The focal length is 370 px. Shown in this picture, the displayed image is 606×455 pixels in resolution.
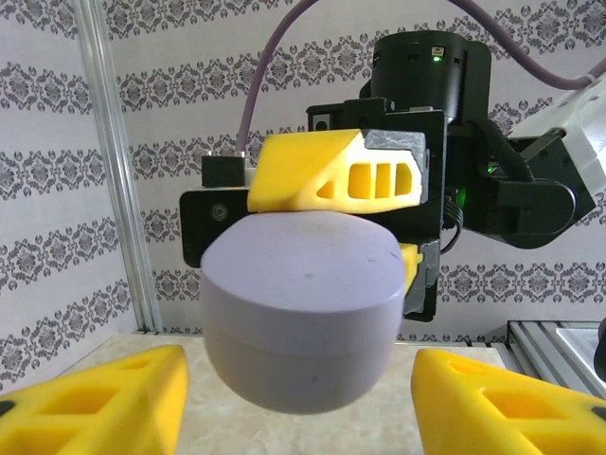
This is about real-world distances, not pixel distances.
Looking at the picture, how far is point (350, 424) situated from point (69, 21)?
81.6 cm

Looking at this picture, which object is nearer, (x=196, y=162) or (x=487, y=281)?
(x=487, y=281)

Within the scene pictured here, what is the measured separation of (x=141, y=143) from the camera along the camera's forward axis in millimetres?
747

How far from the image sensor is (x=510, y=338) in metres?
0.63

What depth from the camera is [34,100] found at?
0.60m

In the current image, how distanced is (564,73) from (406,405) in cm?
53.5

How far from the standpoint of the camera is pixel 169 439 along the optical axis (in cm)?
8.1

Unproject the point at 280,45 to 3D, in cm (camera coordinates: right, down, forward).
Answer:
(-2.7, -31.9, 63.7)

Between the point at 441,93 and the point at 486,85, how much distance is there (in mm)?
39

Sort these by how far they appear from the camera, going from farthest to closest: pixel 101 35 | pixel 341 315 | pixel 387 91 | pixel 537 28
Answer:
pixel 101 35 > pixel 537 28 > pixel 387 91 > pixel 341 315

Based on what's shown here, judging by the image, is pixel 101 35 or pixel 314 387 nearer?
pixel 314 387

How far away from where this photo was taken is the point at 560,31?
0.54 metres

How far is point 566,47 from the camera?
54.6 centimetres

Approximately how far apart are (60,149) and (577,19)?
84.5cm

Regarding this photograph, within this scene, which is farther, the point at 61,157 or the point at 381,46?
the point at 61,157

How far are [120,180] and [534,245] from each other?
2.396 ft

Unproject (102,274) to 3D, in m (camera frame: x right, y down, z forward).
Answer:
(-0.383, 0.086, 0.732)

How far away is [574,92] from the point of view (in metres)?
0.26

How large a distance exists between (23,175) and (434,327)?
743 millimetres

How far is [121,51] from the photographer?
2.333 feet

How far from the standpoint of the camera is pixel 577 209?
0.777ft

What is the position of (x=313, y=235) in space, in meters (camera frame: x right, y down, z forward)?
(0.004, 0.001, 0.083)

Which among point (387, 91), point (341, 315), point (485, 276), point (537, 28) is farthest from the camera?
point (485, 276)
